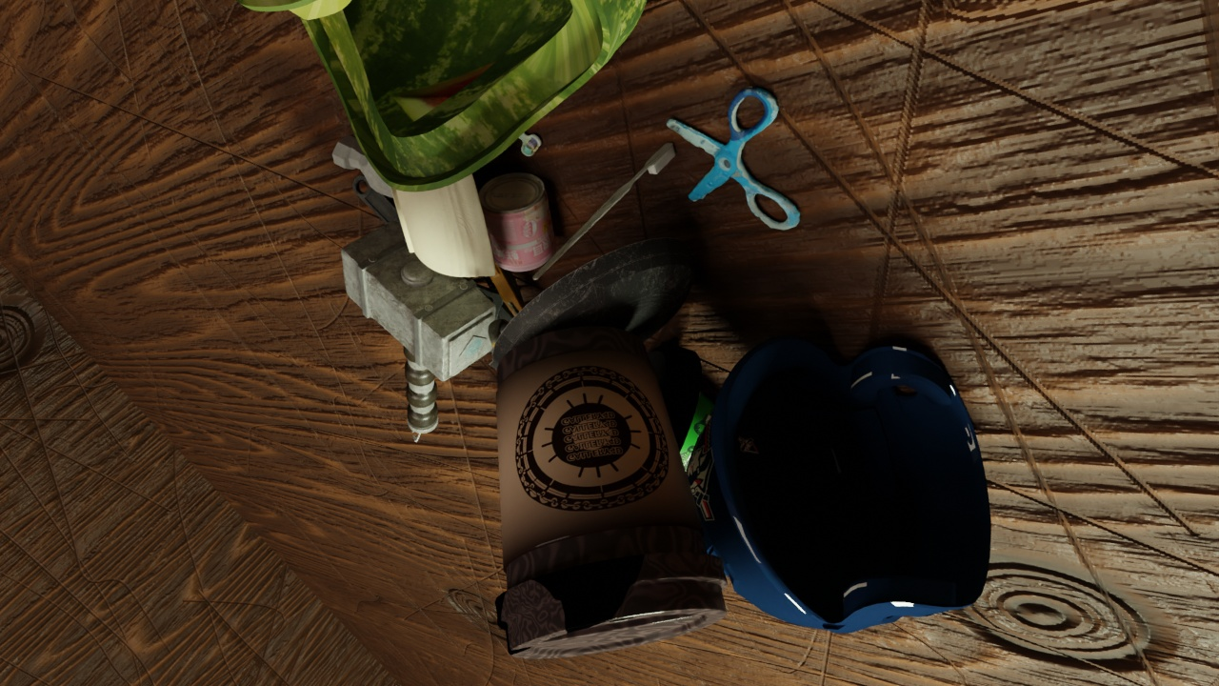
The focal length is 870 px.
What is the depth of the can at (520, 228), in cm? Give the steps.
Edges: (507, 173), (531, 271)
True size across the line of sight ≈ 10.0 cm
Size in the image = √((531 − 507)² + (271 − 173)²) = 101 px
Distance from the camera = focal length × true size ÷ size in the image = 870 × 10.0 ÷ 101 = 86.1 cm
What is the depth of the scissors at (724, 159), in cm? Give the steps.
Edges: (741, 90), (784, 231)
True size across the line of sight ≈ 11.8 cm
Size in the image = √((784 − 741)² + (231 − 90)²) = 147 px
Distance from the camera = focal length × true size ÷ size in the image = 870 × 11.8 ÷ 147 = 69.8 cm
